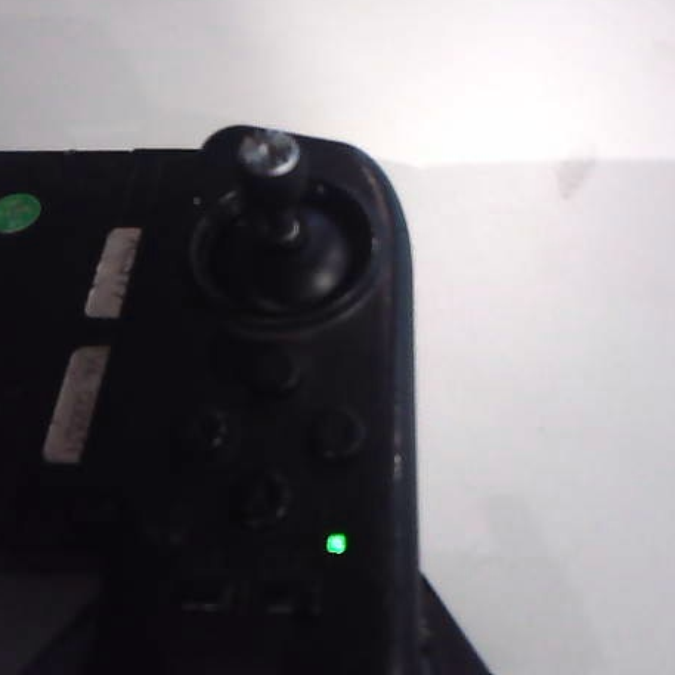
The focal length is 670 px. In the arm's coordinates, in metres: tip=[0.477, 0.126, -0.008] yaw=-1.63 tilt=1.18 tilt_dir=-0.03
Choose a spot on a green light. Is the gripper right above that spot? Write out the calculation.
Green light: at (334, 541)
Where the gripper would land: (269, 579)
Error right in the image: about 0.010 m
Error up in the image: about 0.001 m
Image right, in the arm's axes = (cos(yaw), sin(yaw)) = (cos(-1.63), sin(-1.63)) = (-0.059, -0.998)
Image up, in the arm's axes = (-sin(yaw), cos(yaw)) = (0.998, -0.059)
Move = error right * image right + error up * image up = 0.010 * (-0.059, -0.998) + 0.001 * (0.998, -0.059) = (0.000, -0.010) m
New position = tip + move = (0.477, 0.126) + (0.000, -0.010) = (0.477, 0.116) m
Length of the move = sqrt(0.000^2 + (-0.010)^2) = 0.010 m
Lined up (within 0.02 m)? 0.010 < 0.02, so yes
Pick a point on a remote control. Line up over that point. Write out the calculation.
Remote control: at (138, 356)
Where the gripper would land: (269, 579)
Error right in the image: about -0.021 m
Error up in the image: about 0.029 m
Image right, in the arm's axes = (cos(yaw), sin(yaw)) = (cos(-1.63), sin(-1.63)) = (-0.059, -0.998)
Image up, in the arm's axes = (-sin(yaw), cos(yaw)) = (0.998, -0.059)
Move = error right * image right + error up * image up = -0.021 * (-0.059, -0.998) + 0.029 * (0.998, -0.059) = (0.030, 0.019) m
New position = tip + move = (0.477, 0.126) + (0.030, 0.019) = (0.507, 0.145) m
Length of the move = sqrt(0.030^2 + 0.019^2) = 0.036 m
Lined up to begin with (within 0.02 m)? 0.036 >= 0.02, so no
